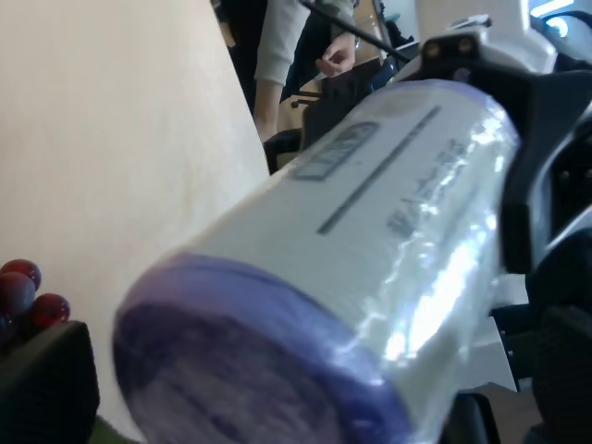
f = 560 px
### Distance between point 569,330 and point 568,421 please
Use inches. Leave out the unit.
0.7

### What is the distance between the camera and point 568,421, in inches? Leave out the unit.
4.2

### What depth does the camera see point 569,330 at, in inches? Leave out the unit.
4.1

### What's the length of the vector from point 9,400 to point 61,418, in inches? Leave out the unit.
0.7

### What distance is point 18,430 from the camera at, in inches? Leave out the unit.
3.4

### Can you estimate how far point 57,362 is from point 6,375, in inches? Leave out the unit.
0.4

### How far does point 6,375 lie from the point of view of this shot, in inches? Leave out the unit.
3.6

